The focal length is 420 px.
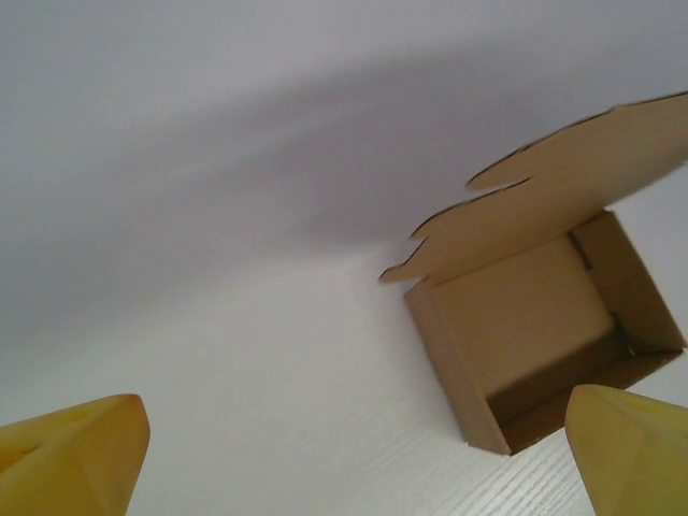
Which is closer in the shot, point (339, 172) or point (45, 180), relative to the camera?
point (45, 180)

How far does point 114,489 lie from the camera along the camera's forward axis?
3.30 inches

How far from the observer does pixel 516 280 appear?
309 mm

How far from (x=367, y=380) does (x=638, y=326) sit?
20.8 centimetres

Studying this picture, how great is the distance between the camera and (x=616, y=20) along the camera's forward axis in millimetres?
437

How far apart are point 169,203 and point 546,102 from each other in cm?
33.0

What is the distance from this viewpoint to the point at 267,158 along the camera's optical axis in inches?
11.25

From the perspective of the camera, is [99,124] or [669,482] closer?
[669,482]

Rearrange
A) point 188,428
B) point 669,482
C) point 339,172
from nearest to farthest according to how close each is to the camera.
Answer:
point 669,482 → point 188,428 → point 339,172

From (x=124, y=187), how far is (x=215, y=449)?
0.16m

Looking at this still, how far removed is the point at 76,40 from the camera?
0.27m

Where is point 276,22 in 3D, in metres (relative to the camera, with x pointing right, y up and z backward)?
(-0.049, 0.181, -0.321)

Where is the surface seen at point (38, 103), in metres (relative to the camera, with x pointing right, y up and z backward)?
(-0.185, 0.094, -0.255)

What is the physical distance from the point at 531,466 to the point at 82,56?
39.6cm

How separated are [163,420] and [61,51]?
240 millimetres

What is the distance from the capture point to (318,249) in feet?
0.91

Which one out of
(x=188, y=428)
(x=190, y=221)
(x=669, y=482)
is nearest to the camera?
(x=669, y=482)

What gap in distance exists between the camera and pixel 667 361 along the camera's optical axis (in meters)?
0.28

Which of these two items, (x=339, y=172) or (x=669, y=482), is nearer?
(x=669, y=482)

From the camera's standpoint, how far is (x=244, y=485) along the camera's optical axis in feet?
0.74

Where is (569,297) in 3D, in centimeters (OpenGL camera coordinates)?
(17.3, -3.0, -31.6)

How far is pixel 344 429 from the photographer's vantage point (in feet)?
0.81

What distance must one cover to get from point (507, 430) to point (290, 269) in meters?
0.17
